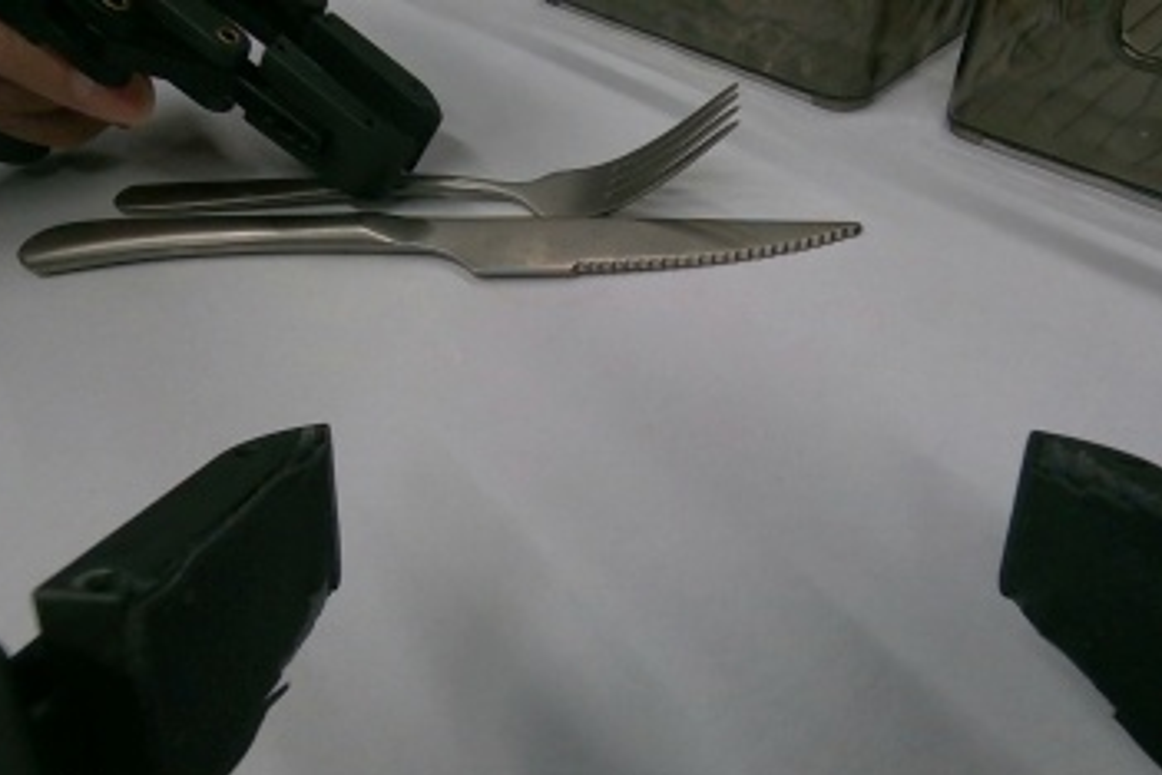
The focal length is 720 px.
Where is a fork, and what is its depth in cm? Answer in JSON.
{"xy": [584, 190], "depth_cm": 19.5}
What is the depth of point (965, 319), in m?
0.157
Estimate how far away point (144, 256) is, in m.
0.202
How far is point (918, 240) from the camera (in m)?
0.173
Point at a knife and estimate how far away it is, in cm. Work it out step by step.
Location: (501, 246)
Opposite edges: (28, 242), (816, 247)
Apparent span = √((816 − 28)² + (247 − 242)²) = 788 px
Actual span ≈ 22.2 cm
Distance = focal length × actual span ÷ apparent span = 720 × 22.2 ÷ 788 = 20.3 cm
